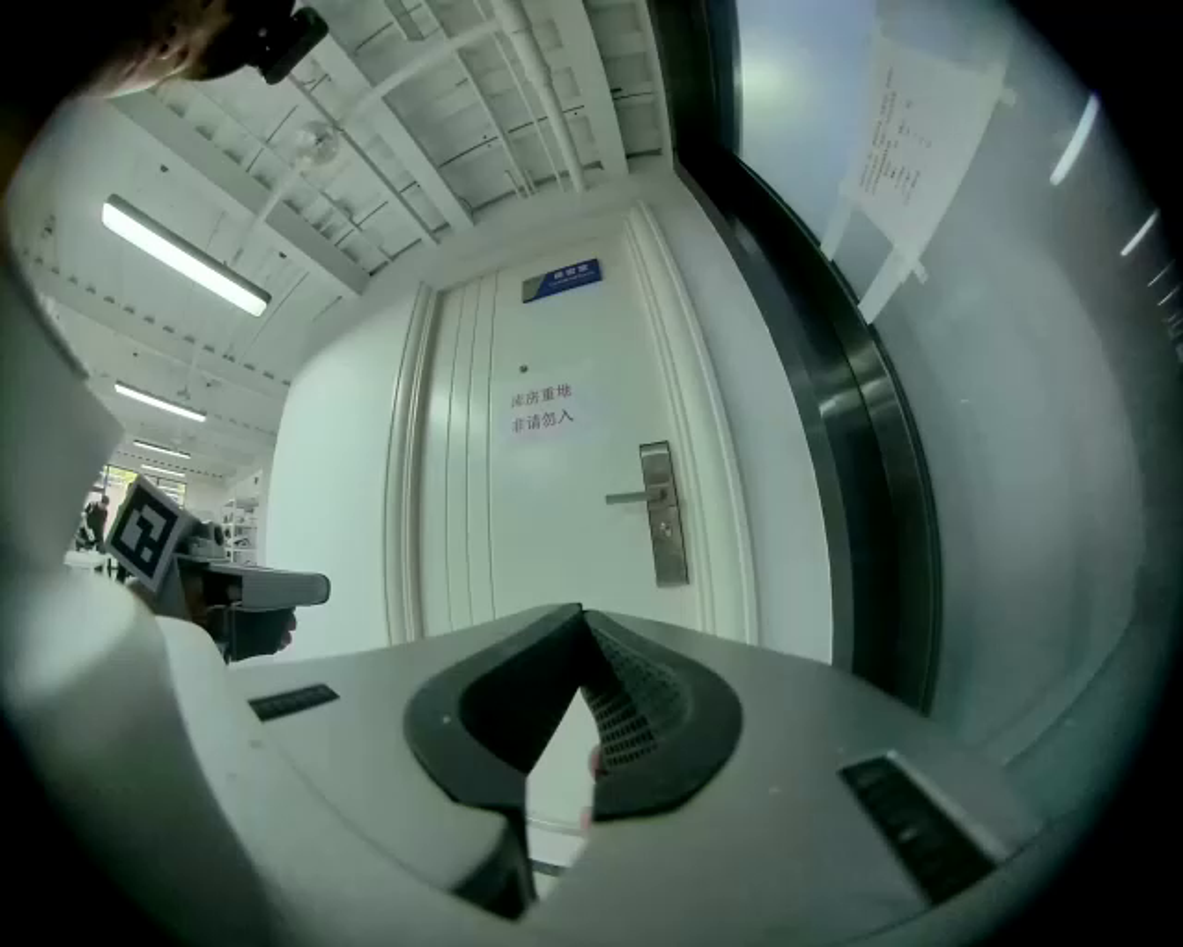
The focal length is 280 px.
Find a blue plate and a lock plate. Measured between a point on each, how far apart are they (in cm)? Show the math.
Blue plate: pixel (559, 280), depth ≈ 86.2 cm
Lock plate: pixel (660, 513), depth ≈ 62.3 cm
Difference across the image ≈ 80.9 cm
Depth difference = 86.2 − 62.3 = 23.9 cm
Straight-line distance = √(difference across the image² + depth difference²) = √(80.9² + 23.9²) = 84.4 cm
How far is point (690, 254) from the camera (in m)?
0.71
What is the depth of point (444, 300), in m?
1.03
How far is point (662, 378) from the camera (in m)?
0.69
